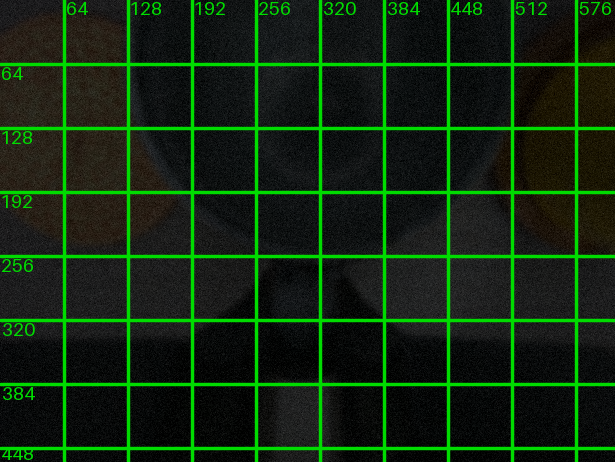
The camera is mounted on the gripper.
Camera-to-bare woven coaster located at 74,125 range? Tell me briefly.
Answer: Its depth is about 6.4 in.
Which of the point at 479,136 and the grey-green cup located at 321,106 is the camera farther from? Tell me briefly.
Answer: The farther one is the grey-green cup located at 321,106.
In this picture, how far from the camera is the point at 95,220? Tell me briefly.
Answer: Depth: 6.8 in.
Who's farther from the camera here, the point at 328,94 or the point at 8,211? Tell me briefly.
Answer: That's the point at 8,211.
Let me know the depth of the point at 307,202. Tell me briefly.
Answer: Close to 5.0 in.
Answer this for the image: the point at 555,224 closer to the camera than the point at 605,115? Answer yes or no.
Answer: no
